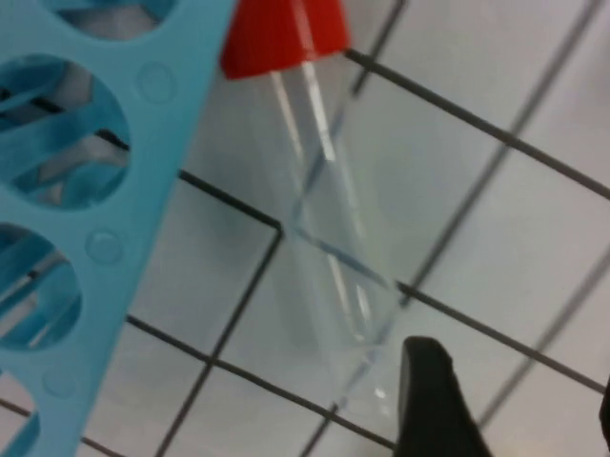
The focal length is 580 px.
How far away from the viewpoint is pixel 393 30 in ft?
0.507

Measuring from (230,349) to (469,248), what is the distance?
8.2cm

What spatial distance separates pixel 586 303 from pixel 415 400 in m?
0.108

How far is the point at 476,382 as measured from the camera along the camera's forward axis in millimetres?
183

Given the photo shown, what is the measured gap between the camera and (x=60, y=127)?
0.125m

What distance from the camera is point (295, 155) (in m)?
0.166

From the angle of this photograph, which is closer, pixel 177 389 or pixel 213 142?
pixel 213 142

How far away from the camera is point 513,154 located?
0.161 meters

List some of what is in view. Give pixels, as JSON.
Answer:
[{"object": "red cap", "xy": [284, 34]}, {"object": "blue rack", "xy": [86, 162]}, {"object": "clear test tube", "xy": [329, 219]}]

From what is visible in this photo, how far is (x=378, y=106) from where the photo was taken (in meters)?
0.160

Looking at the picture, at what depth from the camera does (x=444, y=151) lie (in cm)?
16.3

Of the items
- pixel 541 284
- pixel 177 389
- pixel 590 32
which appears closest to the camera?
pixel 590 32

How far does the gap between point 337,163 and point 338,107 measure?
0.62 inches

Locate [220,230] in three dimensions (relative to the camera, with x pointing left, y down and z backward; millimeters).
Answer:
(26, -1, -175)

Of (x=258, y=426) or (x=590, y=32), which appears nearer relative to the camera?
(x=590, y=32)

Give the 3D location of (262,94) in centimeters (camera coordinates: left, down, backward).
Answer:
(1.2, -3.9, -16.2)

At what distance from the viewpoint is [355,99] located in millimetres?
160
